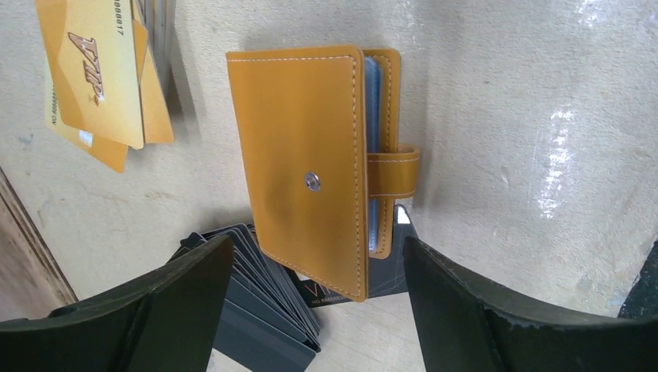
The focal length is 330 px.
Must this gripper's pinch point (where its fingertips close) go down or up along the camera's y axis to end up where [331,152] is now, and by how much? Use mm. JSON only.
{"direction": "up", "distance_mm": 38}

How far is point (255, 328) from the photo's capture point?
21.0 centimetres

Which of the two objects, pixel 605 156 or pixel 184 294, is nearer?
pixel 184 294

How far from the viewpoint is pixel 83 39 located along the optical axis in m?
0.16

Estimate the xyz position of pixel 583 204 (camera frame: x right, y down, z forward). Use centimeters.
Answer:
(10.9, 0.7, 14.4)

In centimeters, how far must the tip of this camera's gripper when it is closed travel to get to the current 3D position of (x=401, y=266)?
6.1

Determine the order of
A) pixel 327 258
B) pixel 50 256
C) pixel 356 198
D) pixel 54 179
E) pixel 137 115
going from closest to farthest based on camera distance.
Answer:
1. pixel 356 198
2. pixel 327 258
3. pixel 137 115
4. pixel 54 179
5. pixel 50 256

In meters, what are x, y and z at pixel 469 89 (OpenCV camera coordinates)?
(0.056, -0.041, 0.138)

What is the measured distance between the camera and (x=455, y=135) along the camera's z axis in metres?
0.15

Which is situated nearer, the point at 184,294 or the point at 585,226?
the point at 184,294

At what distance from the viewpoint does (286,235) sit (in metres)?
0.16

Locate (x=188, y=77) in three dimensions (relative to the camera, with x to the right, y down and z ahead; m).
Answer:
(-0.076, -0.058, 0.173)

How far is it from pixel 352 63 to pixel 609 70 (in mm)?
98

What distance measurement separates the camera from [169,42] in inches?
6.54

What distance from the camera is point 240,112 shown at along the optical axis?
14.4 centimetres

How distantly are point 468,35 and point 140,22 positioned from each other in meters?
0.14

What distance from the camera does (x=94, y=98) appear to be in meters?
0.17

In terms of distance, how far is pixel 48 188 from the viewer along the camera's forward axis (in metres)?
0.24

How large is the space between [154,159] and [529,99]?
202mm

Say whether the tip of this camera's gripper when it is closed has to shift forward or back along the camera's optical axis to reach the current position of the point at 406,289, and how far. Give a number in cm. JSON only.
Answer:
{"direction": "forward", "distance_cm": 4.1}

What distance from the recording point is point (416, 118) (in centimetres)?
14.9

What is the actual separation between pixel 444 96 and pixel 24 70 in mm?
247

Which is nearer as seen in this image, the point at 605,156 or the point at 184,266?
the point at 184,266

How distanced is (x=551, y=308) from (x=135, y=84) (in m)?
0.18

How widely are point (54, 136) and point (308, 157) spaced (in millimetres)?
200

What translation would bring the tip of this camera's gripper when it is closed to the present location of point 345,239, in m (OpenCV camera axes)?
(0.013, -0.004, -0.014)

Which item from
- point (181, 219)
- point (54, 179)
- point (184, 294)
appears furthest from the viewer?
point (54, 179)
